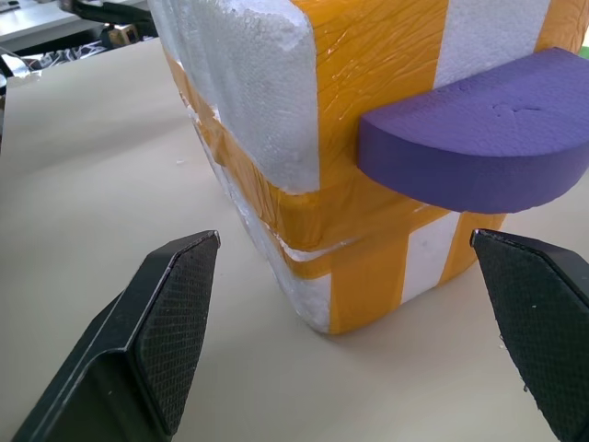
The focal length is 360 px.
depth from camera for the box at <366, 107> Around 11.9 cm.
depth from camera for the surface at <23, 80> Around 67.4 cm.
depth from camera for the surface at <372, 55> Around 10.6 cm.
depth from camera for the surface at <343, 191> Around 14.3 cm.
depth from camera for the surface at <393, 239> Around 19.1 cm.
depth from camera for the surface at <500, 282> Around 9.0 cm.
